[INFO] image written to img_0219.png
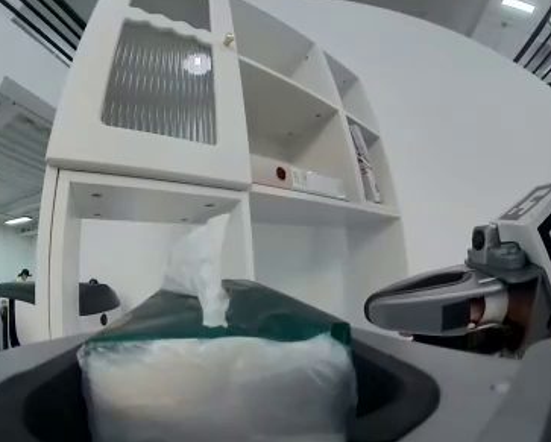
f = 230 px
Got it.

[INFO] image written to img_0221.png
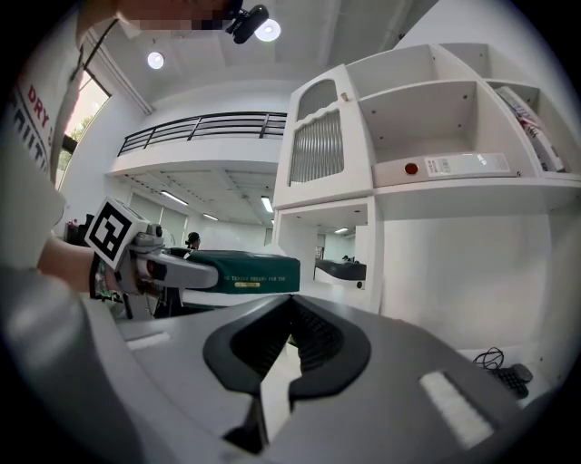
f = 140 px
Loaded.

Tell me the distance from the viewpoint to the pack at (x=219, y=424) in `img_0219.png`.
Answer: I'd estimate 5.0 centimeters.
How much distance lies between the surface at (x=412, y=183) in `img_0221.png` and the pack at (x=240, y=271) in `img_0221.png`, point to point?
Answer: ~32.5 centimeters
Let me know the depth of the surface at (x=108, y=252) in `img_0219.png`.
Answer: About 106.6 centimeters.
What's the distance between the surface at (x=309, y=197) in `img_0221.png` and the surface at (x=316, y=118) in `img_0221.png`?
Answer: That's roughly 29.8 centimeters.
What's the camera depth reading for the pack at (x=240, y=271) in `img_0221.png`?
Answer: It's about 15.5 centimeters away.
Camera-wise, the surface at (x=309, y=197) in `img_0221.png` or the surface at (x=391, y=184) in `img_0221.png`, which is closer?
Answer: The surface at (x=391, y=184) in `img_0221.png` is nearer.
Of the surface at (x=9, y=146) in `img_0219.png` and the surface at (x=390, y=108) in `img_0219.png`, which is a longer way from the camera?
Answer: The surface at (x=9, y=146) in `img_0219.png` is deeper.
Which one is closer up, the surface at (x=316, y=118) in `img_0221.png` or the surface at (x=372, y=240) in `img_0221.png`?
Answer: The surface at (x=372, y=240) in `img_0221.png`, it seems.
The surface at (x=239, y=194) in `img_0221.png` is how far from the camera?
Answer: Maybe 358.5 centimeters.
